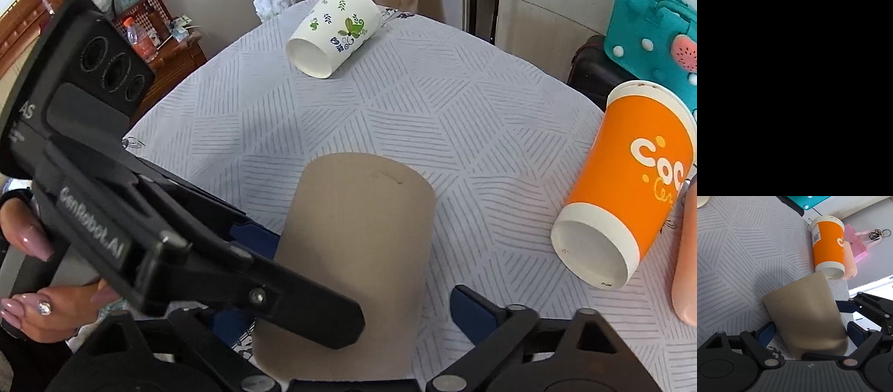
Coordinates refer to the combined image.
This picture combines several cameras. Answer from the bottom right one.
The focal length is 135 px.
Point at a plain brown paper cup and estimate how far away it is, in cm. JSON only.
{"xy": [806, 314], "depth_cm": 11.8}
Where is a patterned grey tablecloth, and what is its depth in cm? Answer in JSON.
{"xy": [718, 252], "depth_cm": 11.5}
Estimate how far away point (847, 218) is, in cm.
106.1
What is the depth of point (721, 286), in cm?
11.2
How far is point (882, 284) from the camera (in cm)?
83.1
